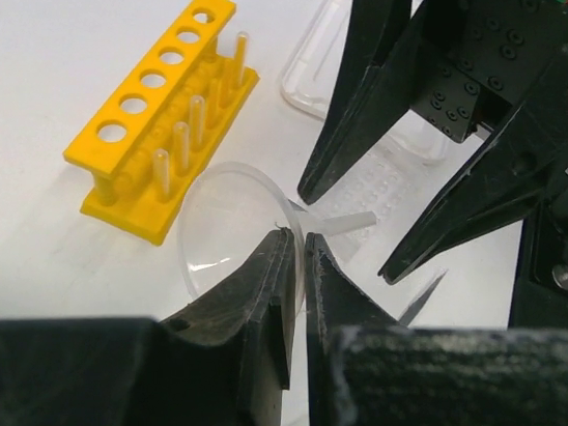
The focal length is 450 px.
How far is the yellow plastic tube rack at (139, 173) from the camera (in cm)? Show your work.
True size ≈ 24.3 cm
Edge pixels: (100, 218), (229, 2)
Size in the image = √((229 - 100)² + (218 - 2)²) = 252 px
Depth = focal length × true size / size in the image = 450 × 24.3 / 252 = 43.4 cm
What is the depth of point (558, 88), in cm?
14.1
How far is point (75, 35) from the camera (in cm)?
49.9
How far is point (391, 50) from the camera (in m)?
0.187
